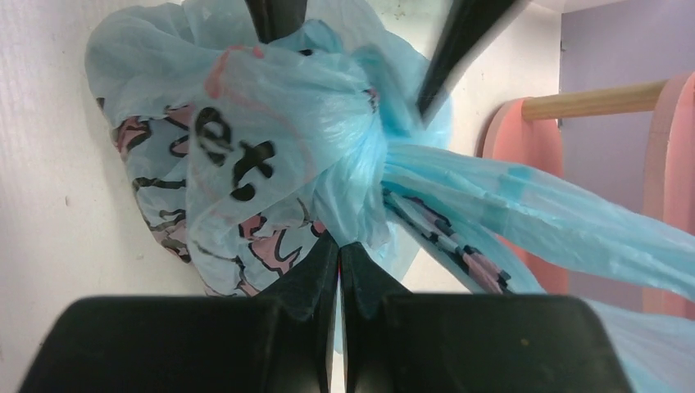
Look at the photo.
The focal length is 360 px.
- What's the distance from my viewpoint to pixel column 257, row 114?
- approximately 116mm
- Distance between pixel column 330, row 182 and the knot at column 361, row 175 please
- approximately 10mm
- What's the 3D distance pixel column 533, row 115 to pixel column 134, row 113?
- approximately 448mm
